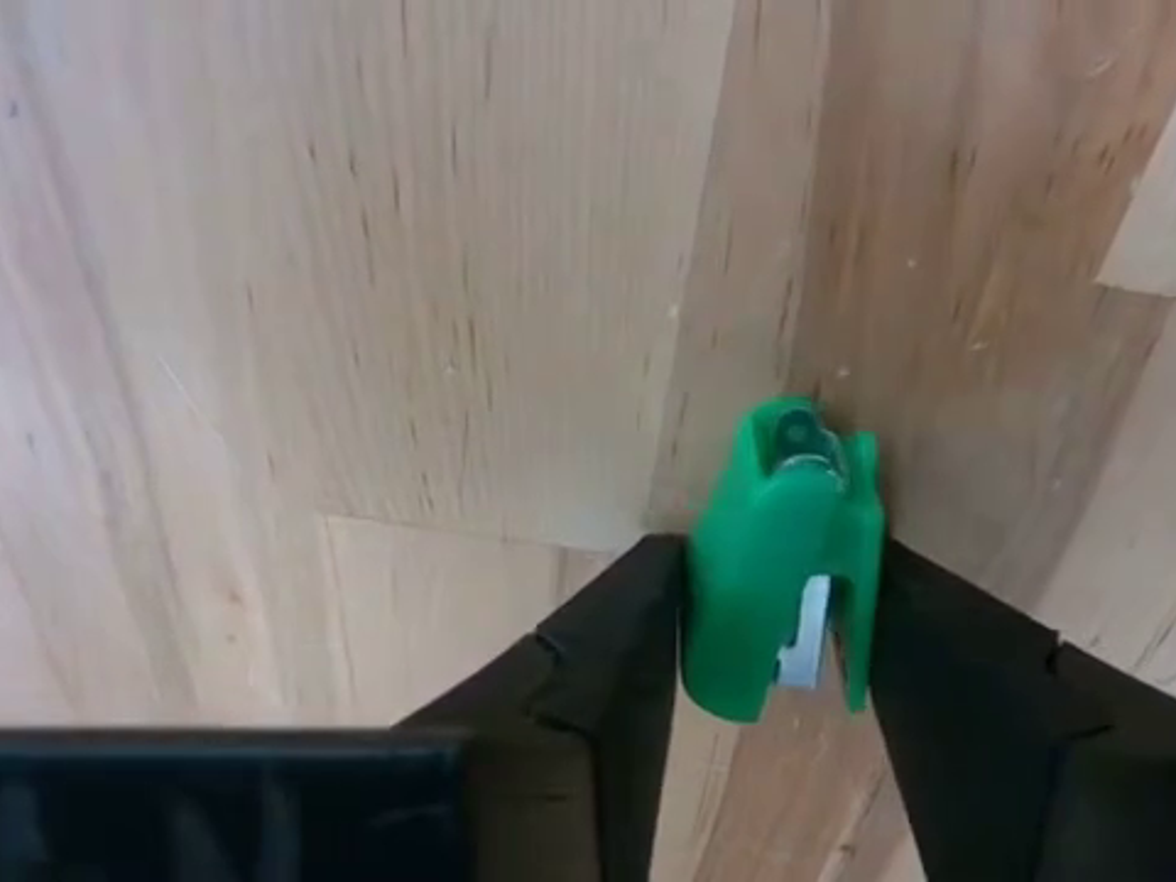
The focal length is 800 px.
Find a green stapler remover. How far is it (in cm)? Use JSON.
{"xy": [780, 576], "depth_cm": 8.5}
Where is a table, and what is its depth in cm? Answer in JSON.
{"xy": [278, 317], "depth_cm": 8.7}
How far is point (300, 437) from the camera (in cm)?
9.5
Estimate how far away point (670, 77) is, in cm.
7.5
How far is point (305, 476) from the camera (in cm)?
9.8
